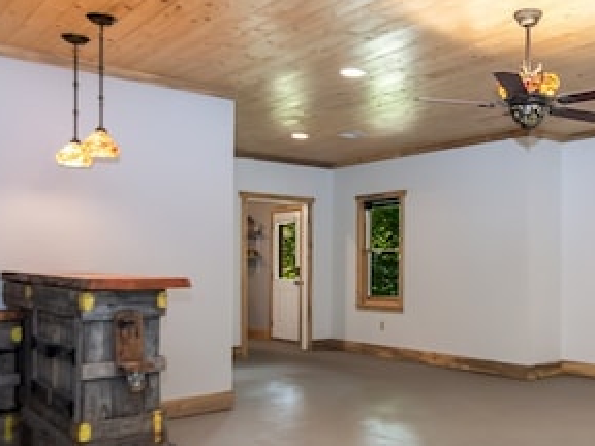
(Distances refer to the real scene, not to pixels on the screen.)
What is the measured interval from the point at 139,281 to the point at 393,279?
5.62m

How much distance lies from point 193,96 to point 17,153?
1.37m

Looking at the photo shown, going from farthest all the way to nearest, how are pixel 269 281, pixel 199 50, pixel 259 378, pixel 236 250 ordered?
1. pixel 269 281
2. pixel 236 250
3. pixel 259 378
4. pixel 199 50

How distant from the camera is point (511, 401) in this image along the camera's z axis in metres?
5.56

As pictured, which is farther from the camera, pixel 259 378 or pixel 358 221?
pixel 358 221

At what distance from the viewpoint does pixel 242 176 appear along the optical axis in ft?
29.5

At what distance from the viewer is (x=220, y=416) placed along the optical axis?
5.39 meters

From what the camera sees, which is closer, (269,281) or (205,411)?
(205,411)

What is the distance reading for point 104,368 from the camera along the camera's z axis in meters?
3.46

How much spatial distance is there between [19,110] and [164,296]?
2170mm

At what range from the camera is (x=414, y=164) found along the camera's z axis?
8300mm

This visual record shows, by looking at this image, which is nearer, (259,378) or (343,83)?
(343,83)

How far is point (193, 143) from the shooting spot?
569cm

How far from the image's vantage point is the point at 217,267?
567 cm

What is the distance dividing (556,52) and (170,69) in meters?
2.84

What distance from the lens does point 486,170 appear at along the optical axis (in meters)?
7.26

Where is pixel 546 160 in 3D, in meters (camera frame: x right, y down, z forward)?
(2.72, -0.70, 6.90)

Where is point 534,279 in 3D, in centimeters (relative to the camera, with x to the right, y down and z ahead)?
(251, 60, 668)

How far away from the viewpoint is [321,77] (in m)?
5.28

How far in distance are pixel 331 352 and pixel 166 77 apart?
4.88m

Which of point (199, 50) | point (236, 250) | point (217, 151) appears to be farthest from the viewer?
point (236, 250)

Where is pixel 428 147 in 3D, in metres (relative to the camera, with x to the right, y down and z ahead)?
(1.62, -0.93, 8.00)

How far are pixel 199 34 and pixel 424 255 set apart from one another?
4.50 m
